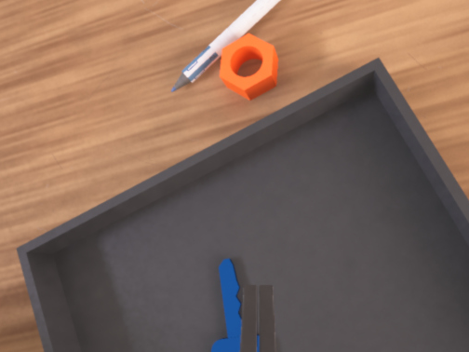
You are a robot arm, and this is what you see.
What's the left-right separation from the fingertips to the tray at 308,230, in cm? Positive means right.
+2.2
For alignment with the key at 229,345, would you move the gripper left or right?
left
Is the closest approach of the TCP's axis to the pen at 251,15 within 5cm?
no
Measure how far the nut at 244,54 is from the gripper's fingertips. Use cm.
12.8
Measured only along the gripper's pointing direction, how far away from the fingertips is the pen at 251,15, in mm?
112
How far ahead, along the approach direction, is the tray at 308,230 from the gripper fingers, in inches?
2.1
